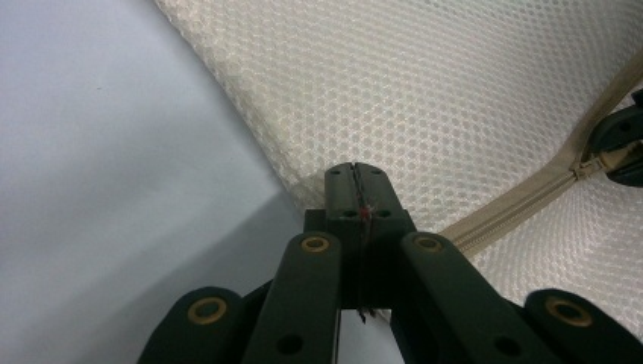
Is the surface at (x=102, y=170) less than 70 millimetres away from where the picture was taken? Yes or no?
no

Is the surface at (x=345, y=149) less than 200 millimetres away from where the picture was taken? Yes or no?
yes

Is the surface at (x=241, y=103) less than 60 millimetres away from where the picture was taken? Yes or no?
no

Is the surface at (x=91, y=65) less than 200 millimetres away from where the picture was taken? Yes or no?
yes

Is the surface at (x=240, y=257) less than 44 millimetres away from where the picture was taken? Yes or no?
no

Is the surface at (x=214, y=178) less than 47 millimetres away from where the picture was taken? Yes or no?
no

